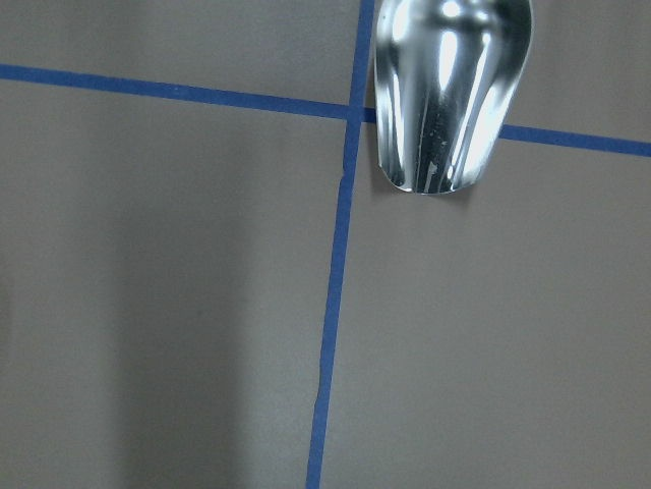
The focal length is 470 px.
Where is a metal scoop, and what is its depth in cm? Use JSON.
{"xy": [451, 56], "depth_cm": 29.1}
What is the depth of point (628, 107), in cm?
33.1
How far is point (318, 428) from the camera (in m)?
0.338
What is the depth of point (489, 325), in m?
0.338
